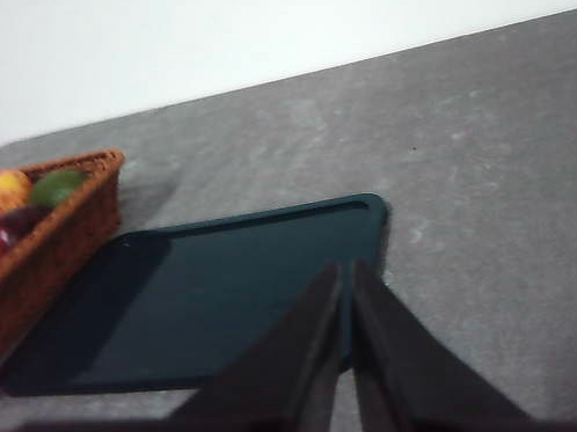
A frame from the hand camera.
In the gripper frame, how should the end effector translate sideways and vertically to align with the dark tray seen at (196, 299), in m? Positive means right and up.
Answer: [-0.10, -0.16]
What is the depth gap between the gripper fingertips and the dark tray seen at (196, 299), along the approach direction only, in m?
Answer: 0.21
